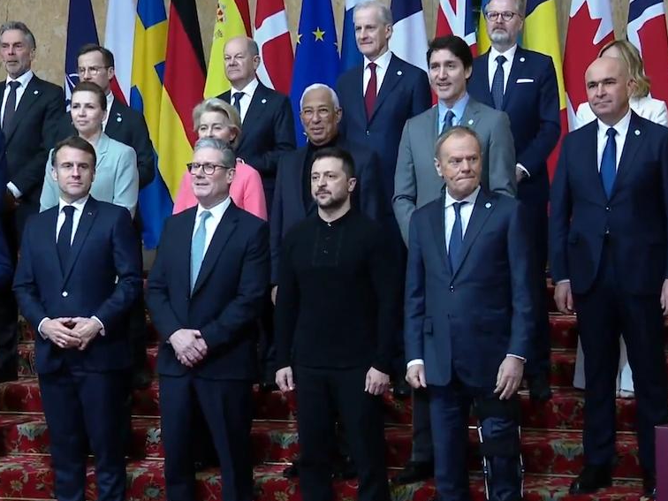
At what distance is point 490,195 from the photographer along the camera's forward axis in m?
4.14

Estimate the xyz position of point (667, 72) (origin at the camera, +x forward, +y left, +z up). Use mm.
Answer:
(6429, -1632, 873)

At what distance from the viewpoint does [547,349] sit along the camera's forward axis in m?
4.79

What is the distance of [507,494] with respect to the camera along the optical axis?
156 inches

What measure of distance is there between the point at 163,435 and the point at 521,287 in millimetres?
1329

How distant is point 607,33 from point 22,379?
3290mm

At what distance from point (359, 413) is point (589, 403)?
2.63 ft

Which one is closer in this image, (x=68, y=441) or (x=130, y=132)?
(x=68, y=441)

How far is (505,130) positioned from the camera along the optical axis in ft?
14.7

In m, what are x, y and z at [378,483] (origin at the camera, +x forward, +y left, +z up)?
(4.19, -0.14, -0.74)

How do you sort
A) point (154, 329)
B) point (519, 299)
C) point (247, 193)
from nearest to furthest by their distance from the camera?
1. point (519, 299)
2. point (247, 193)
3. point (154, 329)

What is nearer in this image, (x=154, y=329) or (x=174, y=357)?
(x=174, y=357)

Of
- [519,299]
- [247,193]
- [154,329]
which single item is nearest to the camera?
[519,299]

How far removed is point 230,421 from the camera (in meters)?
4.39

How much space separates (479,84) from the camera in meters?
4.98

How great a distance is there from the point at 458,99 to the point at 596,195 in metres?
0.60

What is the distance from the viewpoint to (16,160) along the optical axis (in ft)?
18.3

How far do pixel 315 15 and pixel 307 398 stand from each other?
3.24 metres

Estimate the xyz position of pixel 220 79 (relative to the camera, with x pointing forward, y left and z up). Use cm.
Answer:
(667, 57, 87)

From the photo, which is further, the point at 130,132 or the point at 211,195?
the point at 130,132

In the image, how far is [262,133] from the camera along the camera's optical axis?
5188 millimetres

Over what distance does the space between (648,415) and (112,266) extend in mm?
1904

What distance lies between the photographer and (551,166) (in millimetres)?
6516
